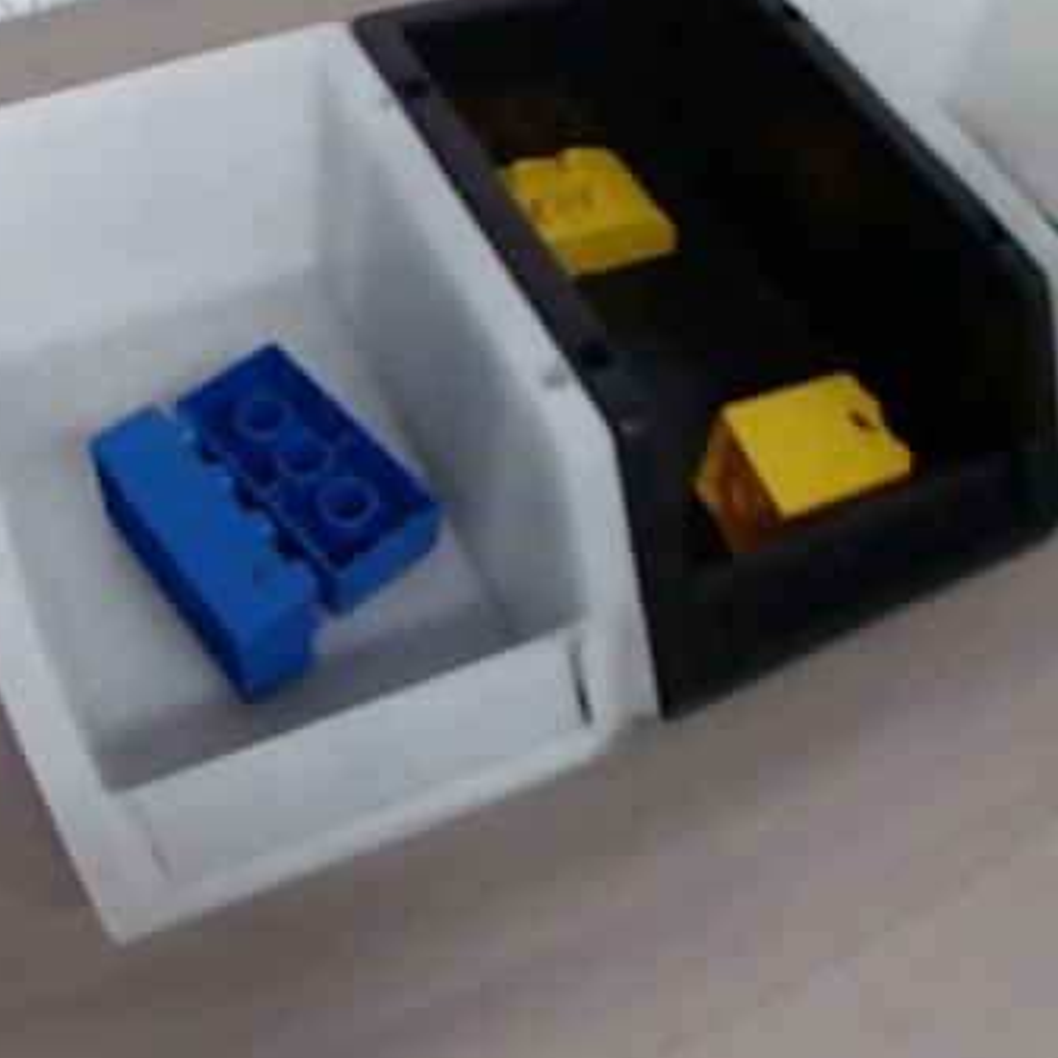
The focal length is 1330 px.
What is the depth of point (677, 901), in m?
0.275
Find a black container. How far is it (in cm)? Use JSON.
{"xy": [829, 238], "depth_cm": 34.8}
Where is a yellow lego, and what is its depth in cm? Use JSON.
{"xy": [803, 446], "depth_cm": 30.7}
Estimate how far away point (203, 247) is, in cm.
34.8
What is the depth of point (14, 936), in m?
0.260
